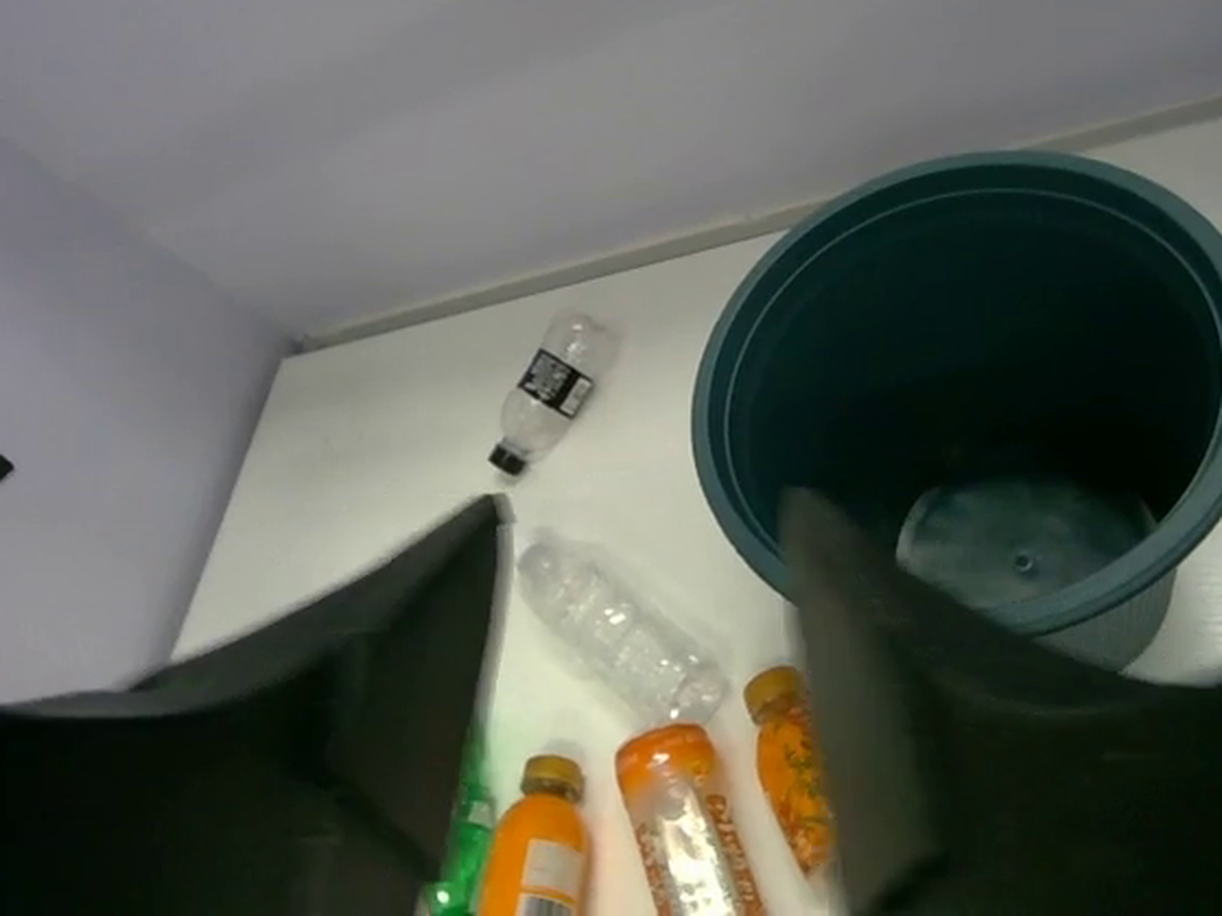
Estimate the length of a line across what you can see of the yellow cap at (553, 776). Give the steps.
True span ~ 3.8 cm
Opposite edges: (526, 771), (581, 781)
Span in the image = sqrt((581 - 526)**2 + (781 - 771)**2) = 56 px
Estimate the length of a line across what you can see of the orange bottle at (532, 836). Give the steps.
True span ~ 6.1 cm
Opposite edges: (494, 832), (589, 843)
Span in the image = sqrt((589 - 494)**2 + (843 - 832)**2) = 96 px
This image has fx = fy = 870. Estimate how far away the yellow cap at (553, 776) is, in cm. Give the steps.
Distance = focal length * true span / span in the image = 870 * 3.8 / 56 = 59.0 cm
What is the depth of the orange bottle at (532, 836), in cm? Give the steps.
Distance = focal length * true span / span in the image = 870 * 6.1 / 96 = 55.3 cm
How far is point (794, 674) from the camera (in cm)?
53.8
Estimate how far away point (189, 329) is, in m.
0.970
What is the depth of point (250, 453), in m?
0.986
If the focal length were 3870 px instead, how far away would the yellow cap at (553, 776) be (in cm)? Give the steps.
Distance = focal length * true span / span in the image = 3870 * 3.8 / 56 = 262.6 cm
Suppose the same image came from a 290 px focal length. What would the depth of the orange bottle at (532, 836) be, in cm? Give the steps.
Distance = focal length * true span / span in the image = 290 * 6.1 / 96 = 18.4 cm
